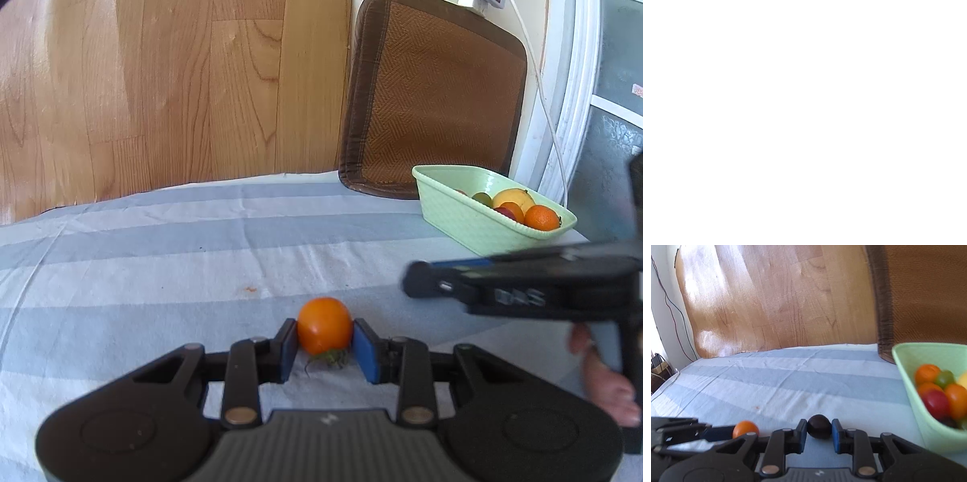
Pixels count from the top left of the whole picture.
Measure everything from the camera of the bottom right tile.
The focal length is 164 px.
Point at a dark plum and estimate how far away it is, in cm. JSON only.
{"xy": [819, 426], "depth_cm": 13.6}
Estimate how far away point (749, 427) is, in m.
0.165
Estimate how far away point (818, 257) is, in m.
0.276
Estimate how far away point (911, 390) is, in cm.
12.3
